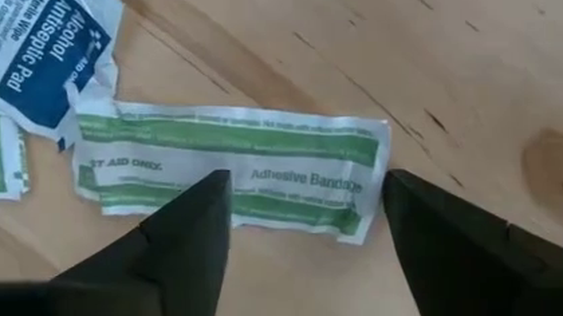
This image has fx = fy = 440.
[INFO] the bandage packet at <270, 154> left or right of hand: Left.
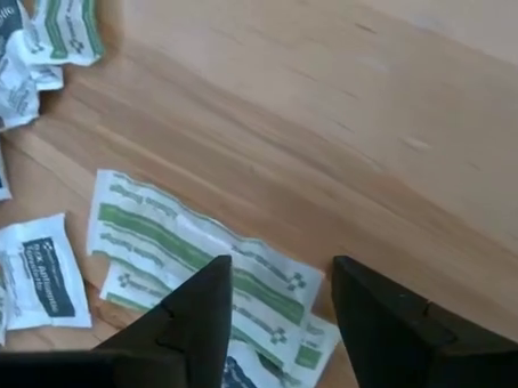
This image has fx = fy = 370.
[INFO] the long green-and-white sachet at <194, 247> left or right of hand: Left.
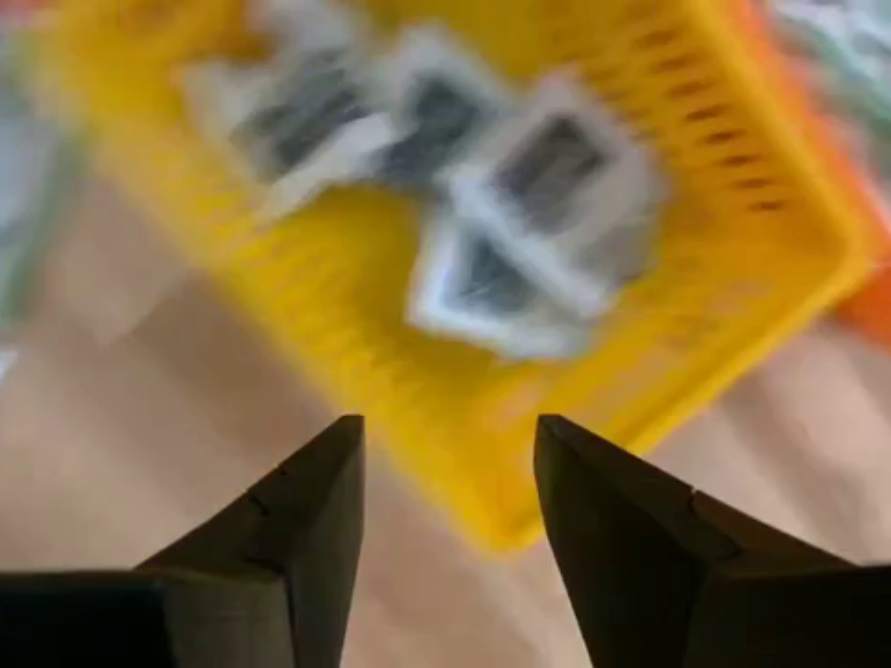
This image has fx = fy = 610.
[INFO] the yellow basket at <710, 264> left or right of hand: Right.
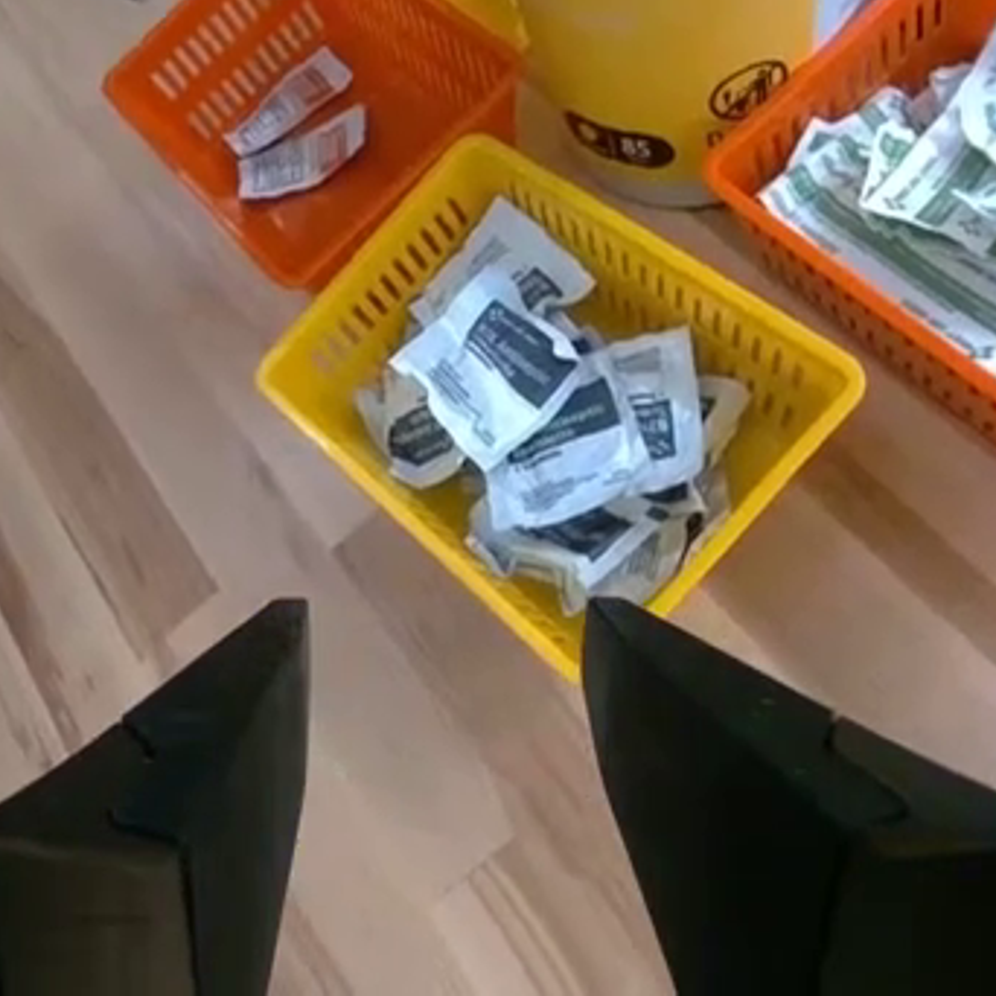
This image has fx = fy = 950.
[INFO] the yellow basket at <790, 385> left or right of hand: Right.
